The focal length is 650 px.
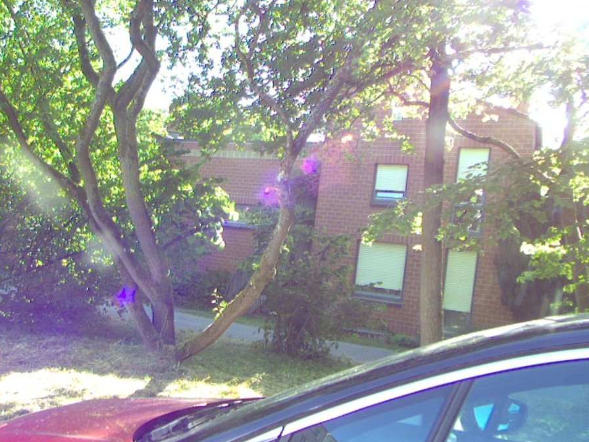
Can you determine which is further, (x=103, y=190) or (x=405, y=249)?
(x=405, y=249)

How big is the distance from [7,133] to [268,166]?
1540cm

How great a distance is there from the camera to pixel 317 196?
854 inches

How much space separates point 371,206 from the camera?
2012cm

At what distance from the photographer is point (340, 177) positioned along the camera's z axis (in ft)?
67.5

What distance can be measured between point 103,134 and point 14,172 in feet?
6.56

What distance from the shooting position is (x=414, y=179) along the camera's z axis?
19.8m

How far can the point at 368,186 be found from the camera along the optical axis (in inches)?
798

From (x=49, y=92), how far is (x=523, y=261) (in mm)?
13281

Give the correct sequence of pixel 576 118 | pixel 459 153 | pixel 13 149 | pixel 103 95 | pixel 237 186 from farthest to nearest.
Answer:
pixel 237 186 > pixel 459 153 > pixel 13 149 > pixel 103 95 > pixel 576 118

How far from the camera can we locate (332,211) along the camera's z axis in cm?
2053

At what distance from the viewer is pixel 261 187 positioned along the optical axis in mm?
23573

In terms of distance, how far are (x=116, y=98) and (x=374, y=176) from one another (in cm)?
1320

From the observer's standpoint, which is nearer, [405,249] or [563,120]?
[563,120]

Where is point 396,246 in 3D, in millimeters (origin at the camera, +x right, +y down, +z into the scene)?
(2896, 727, 19924)

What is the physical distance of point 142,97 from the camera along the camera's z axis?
6525mm

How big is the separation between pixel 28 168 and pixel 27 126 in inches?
50.9

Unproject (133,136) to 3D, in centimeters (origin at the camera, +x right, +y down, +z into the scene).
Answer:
(-187, -95, 743)

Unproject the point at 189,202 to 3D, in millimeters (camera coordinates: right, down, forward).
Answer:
(-1384, -237, 8453)

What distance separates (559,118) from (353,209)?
53.0 ft

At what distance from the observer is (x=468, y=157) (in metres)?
19.6

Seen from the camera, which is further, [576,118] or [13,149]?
[13,149]

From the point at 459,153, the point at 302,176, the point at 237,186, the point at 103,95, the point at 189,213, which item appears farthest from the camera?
the point at 237,186
